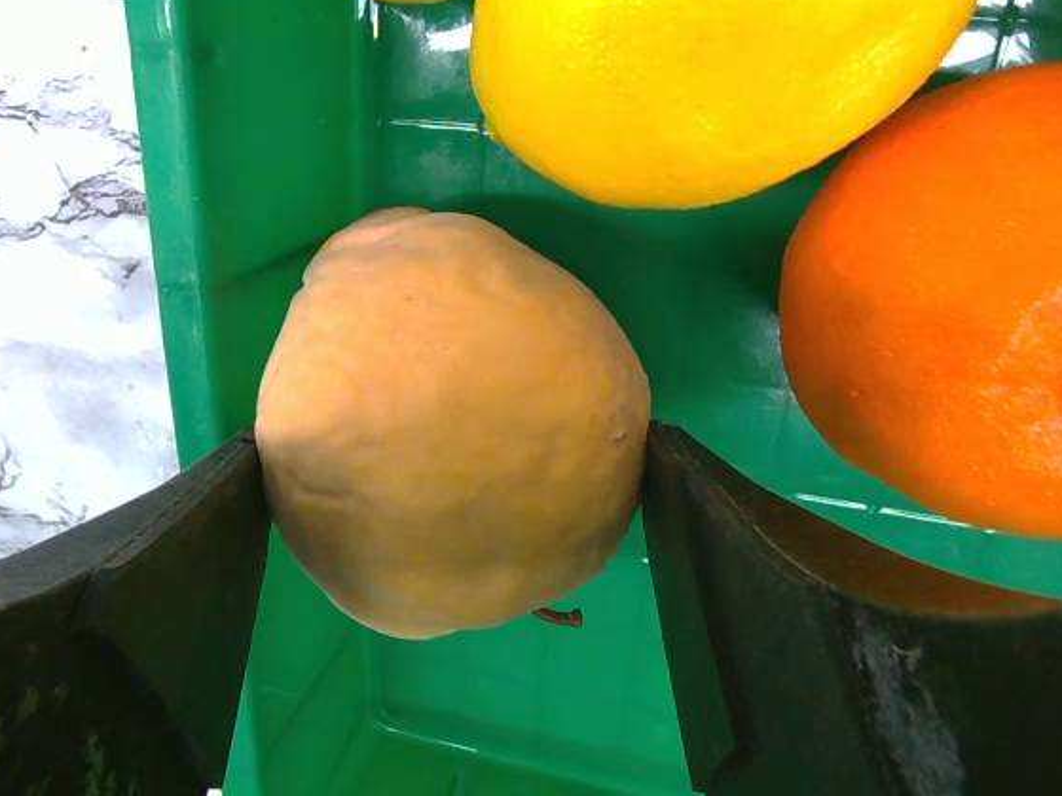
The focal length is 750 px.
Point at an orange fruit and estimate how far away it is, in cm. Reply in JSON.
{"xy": [943, 264], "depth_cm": 10.2}
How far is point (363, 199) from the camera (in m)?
0.182
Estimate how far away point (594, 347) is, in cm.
12.9
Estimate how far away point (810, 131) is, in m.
0.109
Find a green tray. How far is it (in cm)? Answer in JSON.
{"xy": [302, 105], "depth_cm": 15.2}
